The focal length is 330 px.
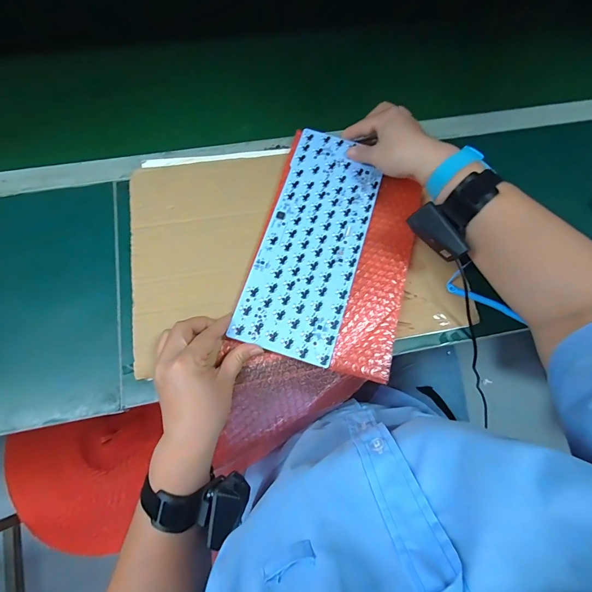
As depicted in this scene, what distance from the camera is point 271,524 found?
0.753 ft

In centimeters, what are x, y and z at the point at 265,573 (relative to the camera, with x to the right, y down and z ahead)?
(-1.9, 17.0, 20.2)

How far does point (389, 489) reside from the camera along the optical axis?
233 millimetres

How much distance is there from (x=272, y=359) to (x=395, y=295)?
164mm

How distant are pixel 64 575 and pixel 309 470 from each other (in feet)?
3.57

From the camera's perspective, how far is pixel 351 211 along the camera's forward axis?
1.398ft

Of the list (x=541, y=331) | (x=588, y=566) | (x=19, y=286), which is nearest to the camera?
(x=588, y=566)

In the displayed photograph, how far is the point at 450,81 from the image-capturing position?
1.00m

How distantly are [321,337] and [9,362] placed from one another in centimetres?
36.9

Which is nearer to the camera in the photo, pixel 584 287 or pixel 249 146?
pixel 584 287

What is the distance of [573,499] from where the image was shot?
0.20 meters

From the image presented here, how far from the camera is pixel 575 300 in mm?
315

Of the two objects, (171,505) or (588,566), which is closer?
(588,566)

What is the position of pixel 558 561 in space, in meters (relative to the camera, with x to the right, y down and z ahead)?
(0.138, 0.140, 0.173)

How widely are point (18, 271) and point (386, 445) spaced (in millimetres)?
492

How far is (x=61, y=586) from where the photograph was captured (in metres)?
0.88

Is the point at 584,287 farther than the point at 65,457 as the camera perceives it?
No

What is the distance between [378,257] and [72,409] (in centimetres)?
38.6

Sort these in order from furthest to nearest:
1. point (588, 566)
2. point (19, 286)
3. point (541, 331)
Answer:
point (19, 286)
point (541, 331)
point (588, 566)

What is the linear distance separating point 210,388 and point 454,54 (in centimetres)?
112.3

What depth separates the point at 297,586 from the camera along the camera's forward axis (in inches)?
7.53

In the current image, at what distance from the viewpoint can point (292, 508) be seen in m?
0.23

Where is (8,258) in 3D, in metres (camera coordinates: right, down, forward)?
(-0.377, -0.050, 0.432)
